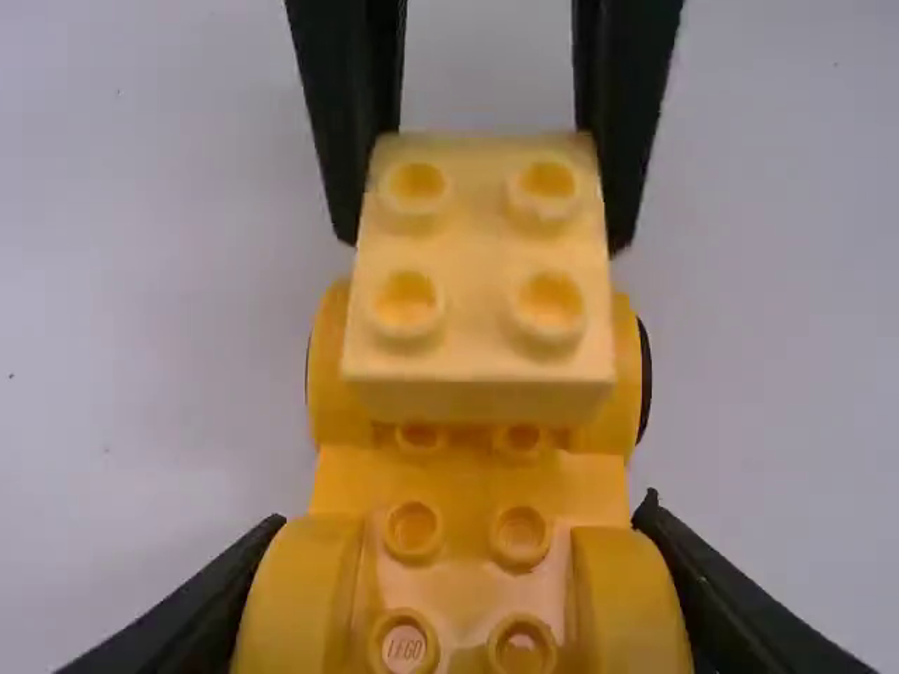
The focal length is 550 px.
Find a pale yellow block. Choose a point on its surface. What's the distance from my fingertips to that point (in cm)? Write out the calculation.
Where the fingertips would meet: at (464, 541), depth ≈ 9.5 cm
Pale yellow block: at (479, 322), depth ≈ 6.5 cm
Ahead = object depth − fingertip depth = 6.5 − 9.5 = -3.0 cm
Right of the fingertips ≈ 0.2 cm
Down from the fingertips ≈ -3.7 cm
Straight-line distance = √(ahead² + right² + down²) = √((-3.0)² + 0.2² + (-3.7)²) = 4.8 cm
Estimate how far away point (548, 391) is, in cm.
6.5
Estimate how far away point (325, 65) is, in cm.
6.8
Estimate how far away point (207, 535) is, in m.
0.105
